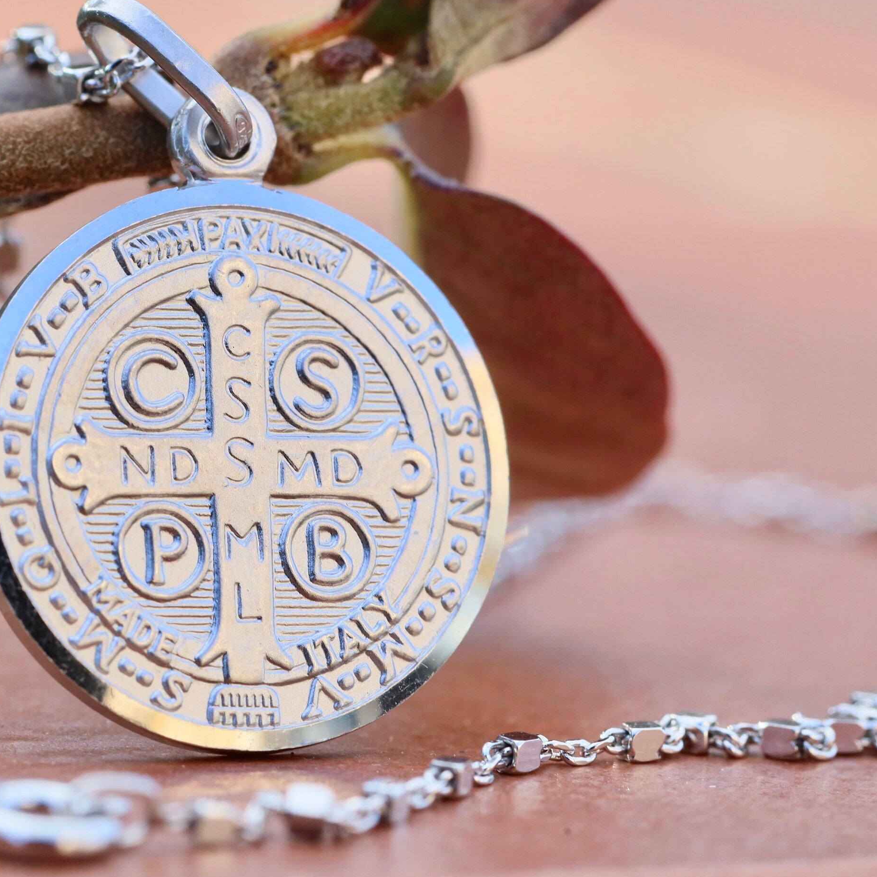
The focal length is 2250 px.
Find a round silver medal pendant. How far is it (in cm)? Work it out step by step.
Location: (235, 460)
Edges: (178, 117), (304, 740)
Size in the image = √((304 - 178)² + (740 - 117)²) = 636 px
True size ≈ 2.2 cm
Depth = focal length · true size / size in the image = 2250 · 2.2 / 636 = 7.8 cm
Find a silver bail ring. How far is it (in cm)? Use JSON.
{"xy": [168, 65], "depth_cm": 8.0}
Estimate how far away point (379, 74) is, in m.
0.086
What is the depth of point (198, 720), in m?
0.075
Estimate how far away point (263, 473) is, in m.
0.079
